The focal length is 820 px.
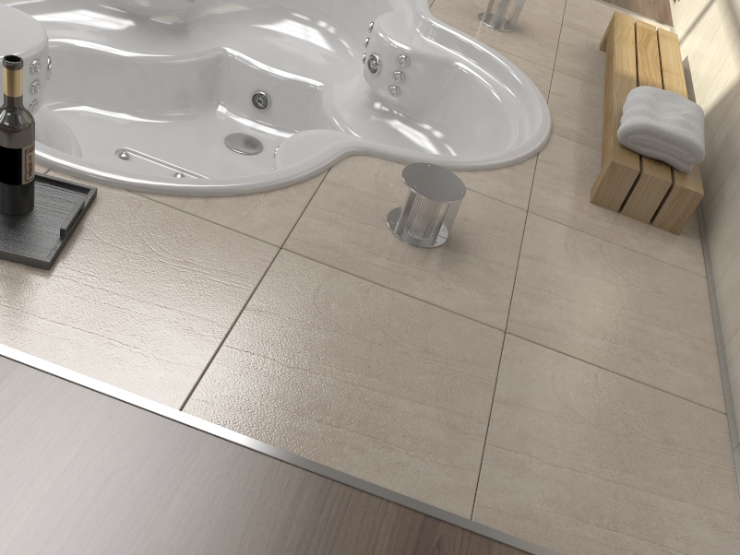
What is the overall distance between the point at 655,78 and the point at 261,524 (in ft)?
6.90

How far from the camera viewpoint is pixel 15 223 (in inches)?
61.0

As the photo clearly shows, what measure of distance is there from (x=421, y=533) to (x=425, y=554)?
0.12 feet

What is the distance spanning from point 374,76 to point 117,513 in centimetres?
209

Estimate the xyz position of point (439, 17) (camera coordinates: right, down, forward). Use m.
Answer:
(0.25, -0.94, 2.96)

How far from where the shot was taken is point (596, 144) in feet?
8.20

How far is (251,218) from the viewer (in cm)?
176

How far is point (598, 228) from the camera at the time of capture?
2.12m

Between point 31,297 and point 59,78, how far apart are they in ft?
5.89

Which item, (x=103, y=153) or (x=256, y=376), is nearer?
(x=256, y=376)

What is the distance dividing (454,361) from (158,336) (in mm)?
555

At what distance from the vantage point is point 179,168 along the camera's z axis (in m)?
2.95

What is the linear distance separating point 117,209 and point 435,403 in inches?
29.5

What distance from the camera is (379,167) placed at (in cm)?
206

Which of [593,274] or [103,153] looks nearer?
[593,274]

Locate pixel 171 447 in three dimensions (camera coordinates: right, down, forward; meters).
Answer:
(-0.31, 0.26, 1.27)

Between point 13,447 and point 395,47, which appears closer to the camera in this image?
point 13,447

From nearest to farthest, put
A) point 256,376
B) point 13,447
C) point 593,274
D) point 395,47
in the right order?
point 13,447 < point 256,376 < point 593,274 < point 395,47

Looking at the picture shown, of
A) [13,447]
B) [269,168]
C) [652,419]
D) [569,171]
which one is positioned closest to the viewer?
[13,447]

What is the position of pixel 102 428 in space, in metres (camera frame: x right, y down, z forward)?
(-0.41, 0.23, 1.27)

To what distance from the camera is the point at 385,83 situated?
2.90 meters

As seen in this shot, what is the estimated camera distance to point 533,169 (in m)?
2.27

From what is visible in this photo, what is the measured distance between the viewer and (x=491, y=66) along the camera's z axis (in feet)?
9.16
